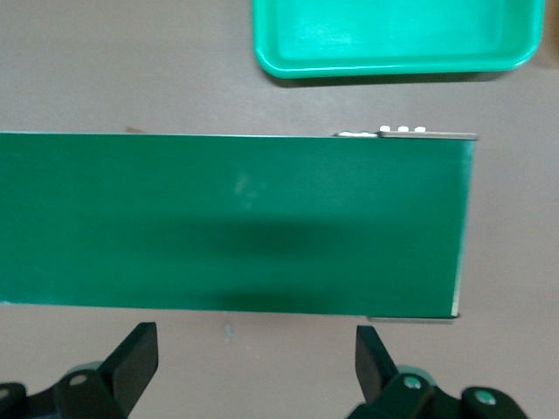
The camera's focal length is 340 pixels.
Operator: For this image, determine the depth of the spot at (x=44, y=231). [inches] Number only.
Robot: 11.2
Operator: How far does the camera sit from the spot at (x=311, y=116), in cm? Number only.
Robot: 33.3
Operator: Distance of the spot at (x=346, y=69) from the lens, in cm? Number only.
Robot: 30.2
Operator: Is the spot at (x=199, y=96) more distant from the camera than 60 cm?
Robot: nope
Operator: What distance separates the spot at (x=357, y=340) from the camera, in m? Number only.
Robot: 0.141
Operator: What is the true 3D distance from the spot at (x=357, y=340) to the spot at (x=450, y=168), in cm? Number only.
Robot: 18.8
